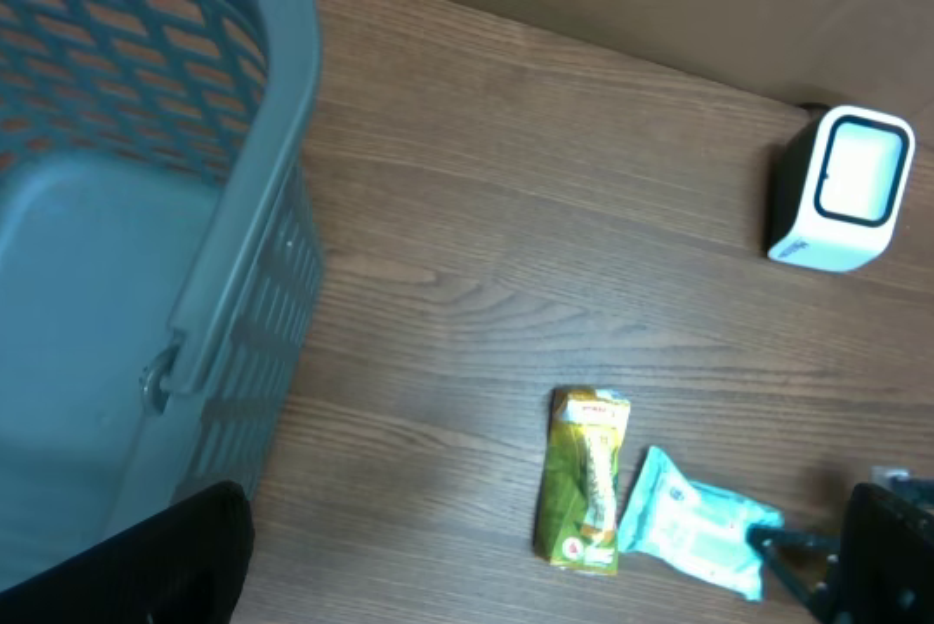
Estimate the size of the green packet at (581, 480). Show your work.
Actual size ~ 13.2 cm
Edge pixels: (575, 568), (589, 388)
Size in pixels = sqrt((589 - 575)**2 + (568 - 388)**2) = 181 px
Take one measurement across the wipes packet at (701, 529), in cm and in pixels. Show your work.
Actual size ~ 7.0 cm
Edge pixels: (686, 572), (717, 489)
Size in pixels = sqrt((717 - 686)**2 + (572 - 489)**2) = 89 px
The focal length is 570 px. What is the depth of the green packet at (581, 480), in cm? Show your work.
Distance from the camera = focal length * actual size / size in pixels = 570 * 13.2 / 181 = 41.6 cm
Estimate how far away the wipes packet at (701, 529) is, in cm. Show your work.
Distance from the camera = focal length * actual size / size in pixels = 570 * 7.0 / 89 = 44.8 cm
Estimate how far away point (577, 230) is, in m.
0.50
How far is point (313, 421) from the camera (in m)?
0.43
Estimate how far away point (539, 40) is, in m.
0.52
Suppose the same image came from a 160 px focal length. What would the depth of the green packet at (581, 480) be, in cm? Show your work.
Distance from the camera = focal length * actual size / size in pixels = 160 * 13.2 / 181 = 11.7 cm
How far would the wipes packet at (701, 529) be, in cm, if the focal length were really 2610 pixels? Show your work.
Distance from the camera = focal length * actual size / size in pixels = 2610 * 7.0 / 89 = 205.3 cm
